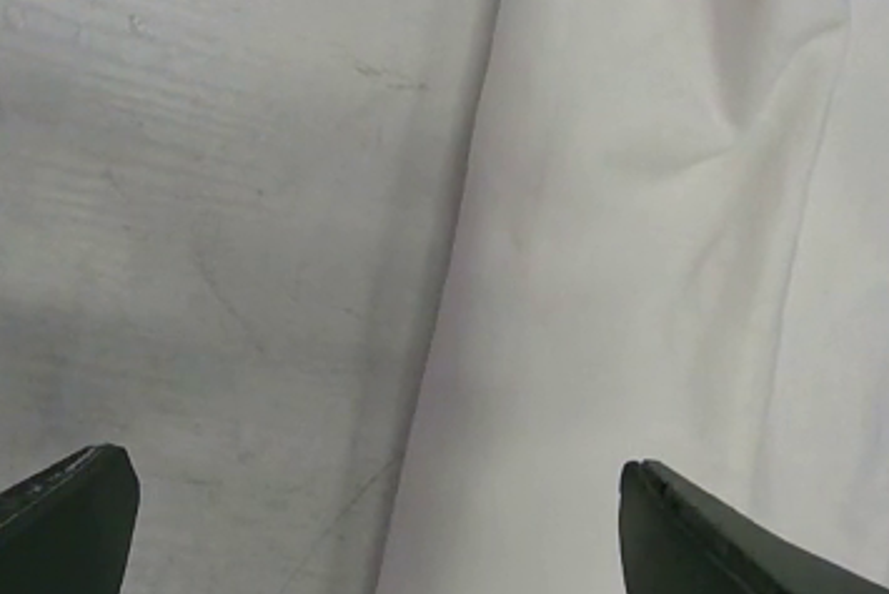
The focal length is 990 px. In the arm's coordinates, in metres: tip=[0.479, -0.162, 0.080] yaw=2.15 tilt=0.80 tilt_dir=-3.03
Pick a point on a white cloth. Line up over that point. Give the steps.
White cloth: pixel (830, 214)
Going straight down, the gripper lands at: (259, 396)
Error right in the picture ≈ 0.154 m
Error up in the picture ≈ 0.035 m
Picture right, in the arm's axes = (cos(yaw), sin(yaw)) = (cos(2.15), sin(2.15)) = (-0.547, 0.837)
Picture up, in the arm's axes = (-sin(yaw), cos(yaw)) = (-0.837, -0.547)
Move = error right × picture right + error up × picture up = 0.154 × (-0.547, 0.837) + 0.035 × (-0.837, -0.547) = (-0.114, 0.110) m
New position = tip + move = (0.479, -0.162) + (-0.114, 0.110) = (0.365, -0.052) m
Length of the move = √((-0.114)² + 0.110²) = 0.158 m
Already lined up (within 0.02 m)? 0.158 ≥ 0.02, so no
